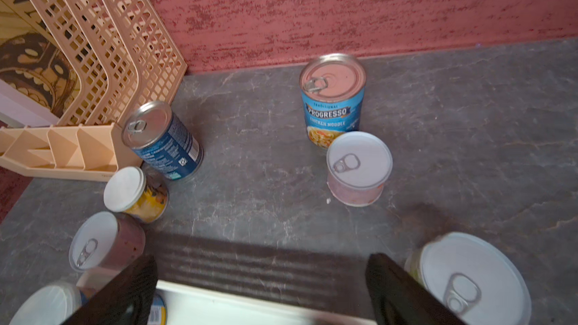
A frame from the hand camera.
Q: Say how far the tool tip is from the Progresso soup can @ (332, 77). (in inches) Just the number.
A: 10.4
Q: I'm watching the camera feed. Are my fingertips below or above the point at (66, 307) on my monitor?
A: above
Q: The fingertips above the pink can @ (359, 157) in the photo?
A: no
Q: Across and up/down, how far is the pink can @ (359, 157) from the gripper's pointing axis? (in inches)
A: 5.0 right, 2.3 down
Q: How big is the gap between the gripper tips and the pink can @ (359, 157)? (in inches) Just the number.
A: 9.1
